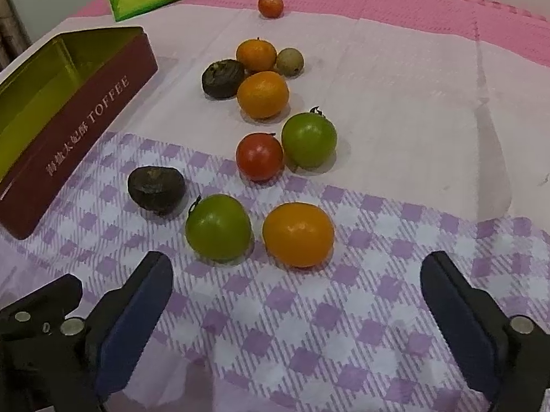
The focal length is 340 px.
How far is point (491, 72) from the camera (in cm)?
29.5
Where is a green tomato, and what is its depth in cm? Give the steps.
Pixel: (219, 227)
Edges: (210, 195), (225, 263)
Size in the image = √((225 - 210)² + (263 - 195)²) = 70 px
Physical size ≈ 3.9 cm
Depth = focal length · physical size / size in the image = 340 · 3.9 / 70 = 18.9 cm
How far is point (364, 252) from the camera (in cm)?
18.7
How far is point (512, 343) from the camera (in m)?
0.06
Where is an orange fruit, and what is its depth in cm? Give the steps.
Pixel: (299, 234)
Edges: (261, 236), (334, 236)
Size in the image = 334 - 261 = 73 px
Physical size ≈ 3.9 cm
Depth = focal length · physical size / size in the image = 340 · 3.9 / 73 = 18.2 cm
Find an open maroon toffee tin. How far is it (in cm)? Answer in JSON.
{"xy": [89, 128], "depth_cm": 26.0}
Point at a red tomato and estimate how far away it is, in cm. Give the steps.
Pixel: (260, 157)
Edges: (260, 132), (260, 184)
Size in the image = 184 - 132 = 52 px
Physical size ≈ 3.3 cm
Depth = focal length · physical size / size in the image = 340 · 3.3 / 52 = 21.6 cm
